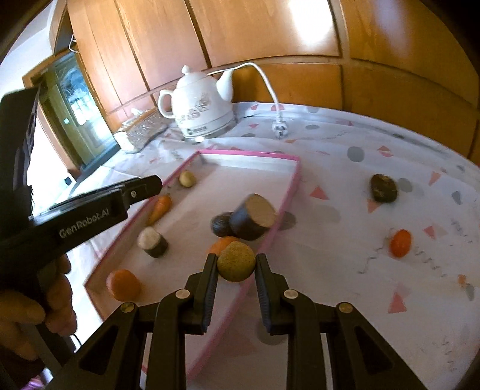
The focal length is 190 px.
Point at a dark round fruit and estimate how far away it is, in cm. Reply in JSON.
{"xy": [382, 186], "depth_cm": 18.4}
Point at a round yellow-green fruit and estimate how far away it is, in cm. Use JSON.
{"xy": [235, 264], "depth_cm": 10.5}
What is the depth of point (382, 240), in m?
0.16
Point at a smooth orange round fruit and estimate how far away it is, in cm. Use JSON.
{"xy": [124, 286], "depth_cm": 15.9}
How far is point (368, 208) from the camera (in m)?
0.19
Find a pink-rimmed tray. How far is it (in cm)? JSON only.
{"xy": [227, 175], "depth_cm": 28.9}
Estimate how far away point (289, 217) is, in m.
0.21
